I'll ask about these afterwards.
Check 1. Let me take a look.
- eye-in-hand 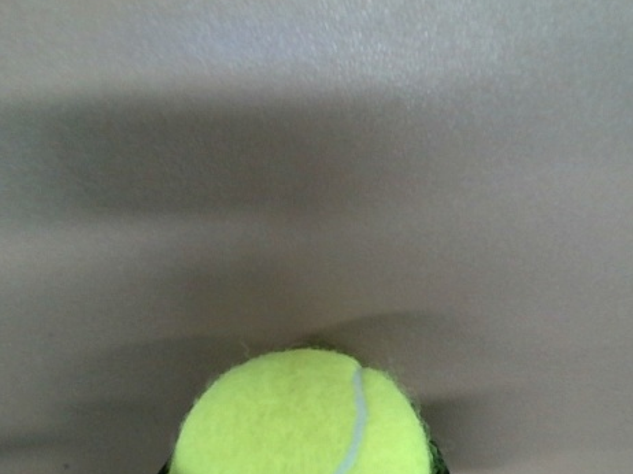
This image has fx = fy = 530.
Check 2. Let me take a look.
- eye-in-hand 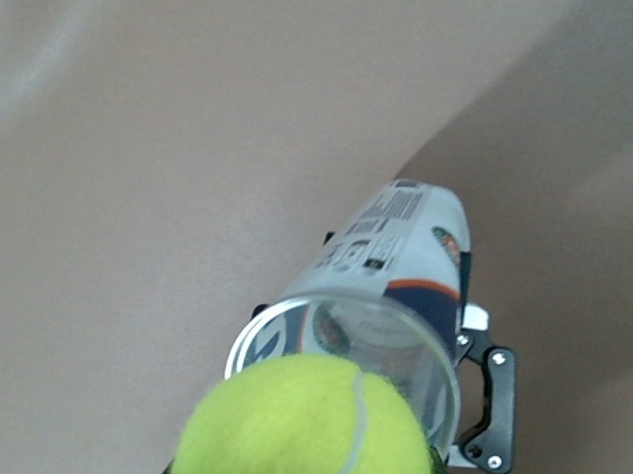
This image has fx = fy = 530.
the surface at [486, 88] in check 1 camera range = 0.135 metres
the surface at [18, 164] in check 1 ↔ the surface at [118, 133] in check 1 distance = 0.027 metres
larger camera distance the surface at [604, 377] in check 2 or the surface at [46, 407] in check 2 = the surface at [46, 407] in check 2
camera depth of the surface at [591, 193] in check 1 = 0.142 metres
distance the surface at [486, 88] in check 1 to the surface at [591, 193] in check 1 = 0.041 metres
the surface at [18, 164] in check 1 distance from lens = 0.140 metres
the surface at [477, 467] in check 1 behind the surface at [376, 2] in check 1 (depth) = 0.035 metres
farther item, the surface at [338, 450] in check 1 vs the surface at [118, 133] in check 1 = the surface at [118, 133] in check 1
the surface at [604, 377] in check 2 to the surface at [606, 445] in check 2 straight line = 0.060 metres
